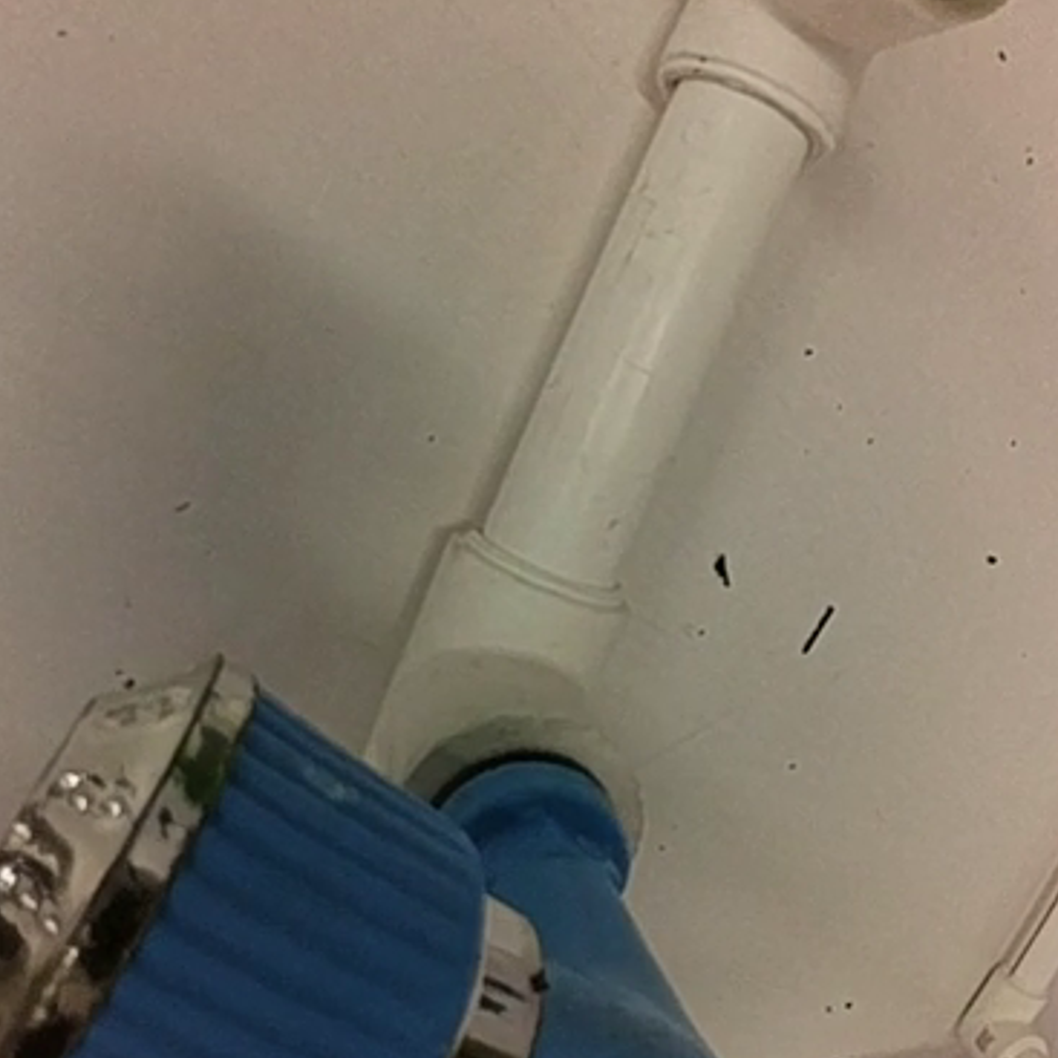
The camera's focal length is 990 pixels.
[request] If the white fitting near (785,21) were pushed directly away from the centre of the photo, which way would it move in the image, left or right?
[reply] right
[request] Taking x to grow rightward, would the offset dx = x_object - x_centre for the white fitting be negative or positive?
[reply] positive
